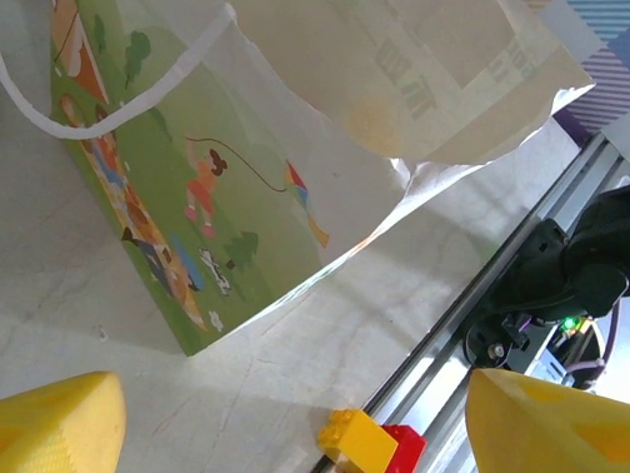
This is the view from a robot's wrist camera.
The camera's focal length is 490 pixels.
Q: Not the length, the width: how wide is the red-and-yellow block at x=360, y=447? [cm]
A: 4.9cm
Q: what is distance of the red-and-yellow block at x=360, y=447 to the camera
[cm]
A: 33.3cm
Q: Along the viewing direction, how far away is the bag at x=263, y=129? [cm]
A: 16.3cm
